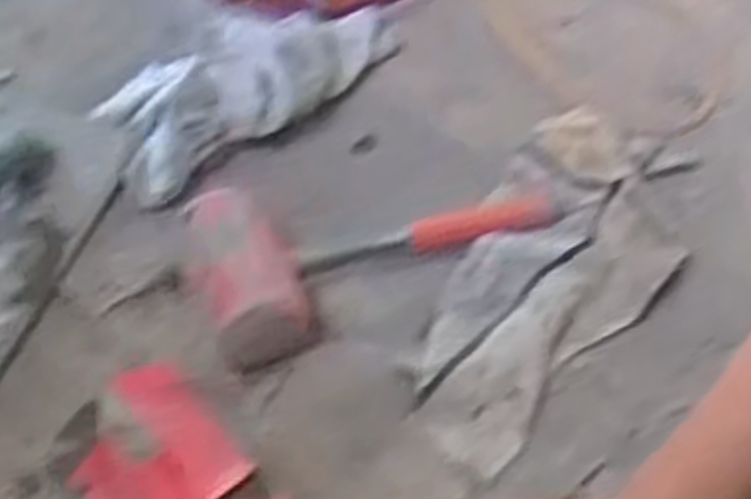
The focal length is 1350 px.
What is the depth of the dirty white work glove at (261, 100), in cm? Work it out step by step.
Endpoints: (124, 185), (387, 20)
True span ≈ 25.4 cm
Span in the image = sqrt((387 - 124)^2 + (185 - 20)^2) = 310 px
Depth = focal length * true span / span in the image = 1350 * 25.4 / 310 = 110.6 cm
